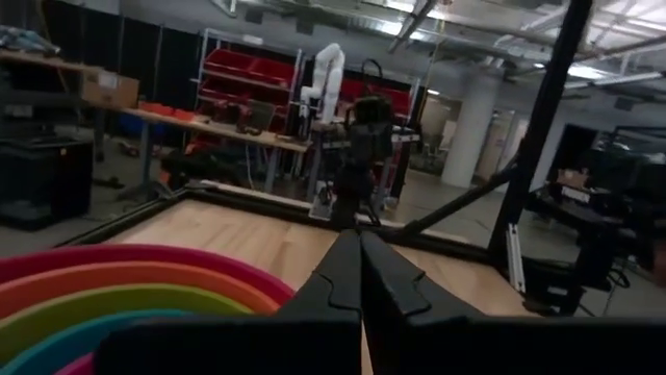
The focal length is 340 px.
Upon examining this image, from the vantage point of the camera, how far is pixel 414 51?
485.2 centimetres

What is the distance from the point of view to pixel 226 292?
0.29 metres

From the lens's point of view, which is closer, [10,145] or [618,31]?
[10,145]

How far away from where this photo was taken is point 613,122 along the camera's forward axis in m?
4.78

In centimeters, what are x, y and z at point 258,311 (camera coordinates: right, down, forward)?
(-6.4, 9.9, 27.8)

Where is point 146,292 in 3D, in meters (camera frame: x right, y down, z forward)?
(-0.156, 0.083, 0.276)

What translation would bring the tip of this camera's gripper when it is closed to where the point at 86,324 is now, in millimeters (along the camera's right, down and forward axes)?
(-192, 78, 133)

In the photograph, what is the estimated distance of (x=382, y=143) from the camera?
589mm

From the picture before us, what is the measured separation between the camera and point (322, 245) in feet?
2.26

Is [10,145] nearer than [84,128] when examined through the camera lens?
Yes

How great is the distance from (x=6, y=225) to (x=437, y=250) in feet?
9.14

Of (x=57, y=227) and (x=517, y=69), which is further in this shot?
(x=517, y=69)

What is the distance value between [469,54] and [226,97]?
3.50 m

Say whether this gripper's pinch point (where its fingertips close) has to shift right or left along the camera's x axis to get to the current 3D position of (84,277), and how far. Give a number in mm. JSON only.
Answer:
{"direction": "left", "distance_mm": 209}

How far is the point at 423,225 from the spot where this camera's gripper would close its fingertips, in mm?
713

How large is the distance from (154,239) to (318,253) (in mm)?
285

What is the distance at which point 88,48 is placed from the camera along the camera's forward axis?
138.93 inches

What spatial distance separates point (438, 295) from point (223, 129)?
306.1 centimetres

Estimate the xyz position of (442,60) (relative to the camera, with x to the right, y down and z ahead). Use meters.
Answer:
(1.554, -1.893, 4.863)

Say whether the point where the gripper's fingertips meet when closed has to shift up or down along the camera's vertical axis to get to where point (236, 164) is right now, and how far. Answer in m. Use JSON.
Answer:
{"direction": "up", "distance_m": 0.293}

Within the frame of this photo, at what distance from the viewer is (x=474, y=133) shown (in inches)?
195.12

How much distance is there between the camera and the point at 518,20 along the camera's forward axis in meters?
4.06

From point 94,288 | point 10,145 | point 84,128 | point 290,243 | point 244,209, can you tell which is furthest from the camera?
point 84,128

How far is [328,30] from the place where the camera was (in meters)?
4.77

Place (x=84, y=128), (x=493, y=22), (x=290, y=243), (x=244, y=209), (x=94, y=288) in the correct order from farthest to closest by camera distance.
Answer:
(x=493, y=22), (x=84, y=128), (x=244, y=209), (x=290, y=243), (x=94, y=288)

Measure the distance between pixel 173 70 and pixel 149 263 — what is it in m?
3.95

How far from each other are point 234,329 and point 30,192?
2.92 meters
